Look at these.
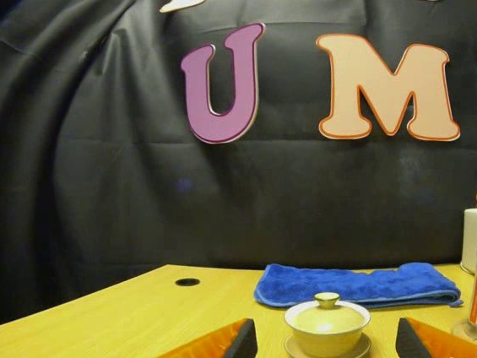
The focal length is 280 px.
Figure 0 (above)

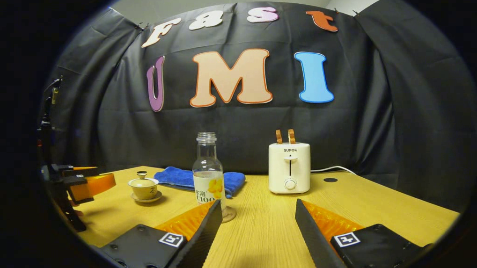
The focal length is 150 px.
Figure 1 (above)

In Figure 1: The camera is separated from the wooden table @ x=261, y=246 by 18.3 centimeters.
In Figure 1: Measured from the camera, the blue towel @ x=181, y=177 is 51.9 centimeters away.
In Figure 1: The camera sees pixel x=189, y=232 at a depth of 8.1 centimeters.
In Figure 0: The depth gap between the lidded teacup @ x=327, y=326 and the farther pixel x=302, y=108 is 39.5 centimeters.
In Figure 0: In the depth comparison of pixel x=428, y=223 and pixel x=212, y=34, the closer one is pixel x=428, y=223.
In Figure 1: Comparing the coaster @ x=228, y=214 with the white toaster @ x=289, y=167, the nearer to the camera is the coaster.
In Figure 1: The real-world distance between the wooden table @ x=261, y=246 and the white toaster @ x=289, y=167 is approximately 27.6 centimeters.
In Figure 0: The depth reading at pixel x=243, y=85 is 56.0 centimeters.
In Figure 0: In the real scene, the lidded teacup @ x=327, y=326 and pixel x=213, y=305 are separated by 25.9 centimeters, point to point.
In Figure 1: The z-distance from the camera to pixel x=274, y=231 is 22.9 centimeters.
